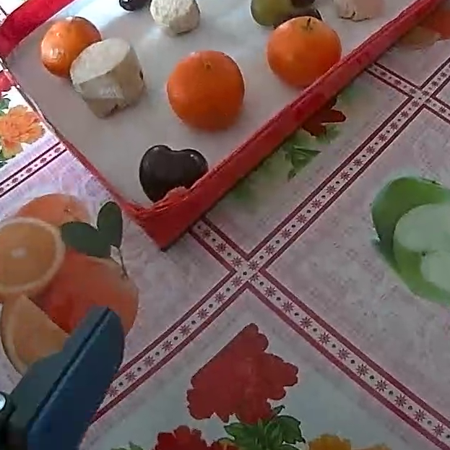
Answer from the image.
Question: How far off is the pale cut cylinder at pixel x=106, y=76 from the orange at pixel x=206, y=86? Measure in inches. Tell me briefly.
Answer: About 2.0 in, straight-line.

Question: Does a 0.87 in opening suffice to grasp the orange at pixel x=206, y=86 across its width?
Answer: no

